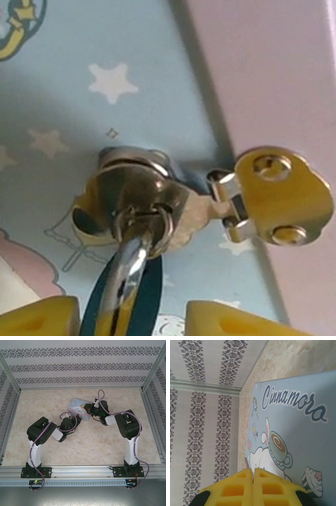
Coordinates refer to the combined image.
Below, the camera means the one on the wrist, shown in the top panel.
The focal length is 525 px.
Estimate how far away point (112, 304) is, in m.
0.08
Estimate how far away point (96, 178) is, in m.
0.08
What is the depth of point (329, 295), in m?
0.09
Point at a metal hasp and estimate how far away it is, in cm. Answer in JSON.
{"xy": [278, 195], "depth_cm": 7.2}
